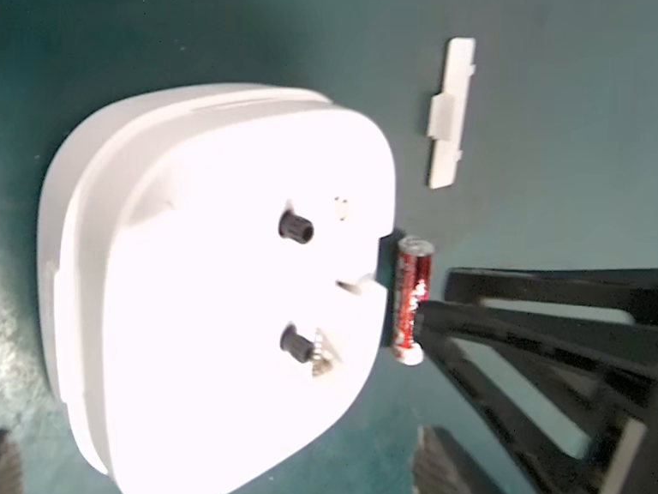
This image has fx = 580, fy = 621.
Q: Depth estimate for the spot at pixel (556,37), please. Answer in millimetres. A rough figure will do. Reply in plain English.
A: Somewhere near 287mm.
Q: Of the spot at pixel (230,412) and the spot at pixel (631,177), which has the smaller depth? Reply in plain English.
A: The spot at pixel (230,412) is nearer the lens.
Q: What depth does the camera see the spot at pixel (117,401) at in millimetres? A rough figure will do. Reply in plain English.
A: Roughly 116mm.
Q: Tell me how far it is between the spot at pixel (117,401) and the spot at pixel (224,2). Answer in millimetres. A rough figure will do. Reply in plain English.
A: 95mm
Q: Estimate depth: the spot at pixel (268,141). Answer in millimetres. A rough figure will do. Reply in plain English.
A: I'd say 122mm.
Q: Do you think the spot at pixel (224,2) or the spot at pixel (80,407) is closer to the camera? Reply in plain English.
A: Should be the spot at pixel (80,407).
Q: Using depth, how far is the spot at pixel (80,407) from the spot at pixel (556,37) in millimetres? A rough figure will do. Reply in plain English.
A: Straight line: 262mm.
